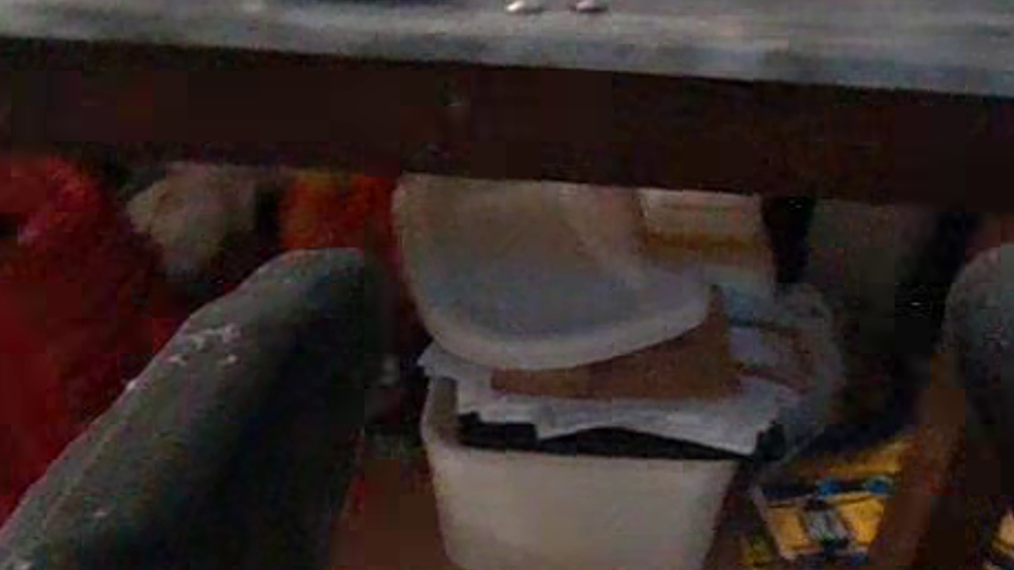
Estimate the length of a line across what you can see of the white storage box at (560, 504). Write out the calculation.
Actual size ≈ 30.0 cm
Opposite edges: (431, 468), (710, 546)
Size in pixels = sqrt((710 - 431)^2 + (546 - 468)^2) = 290 px
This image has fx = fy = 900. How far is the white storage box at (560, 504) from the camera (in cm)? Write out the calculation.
Depth = focal length * actual size / size in pixels = 900 * 30.0 / 290 = 93.1 cm
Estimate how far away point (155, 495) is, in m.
0.06
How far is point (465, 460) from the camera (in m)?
0.85
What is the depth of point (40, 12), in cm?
38.3
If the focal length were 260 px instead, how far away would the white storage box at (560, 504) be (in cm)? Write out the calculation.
Depth = focal length * actual size / size in pixels = 260 * 30.0 / 290 = 26.9 cm
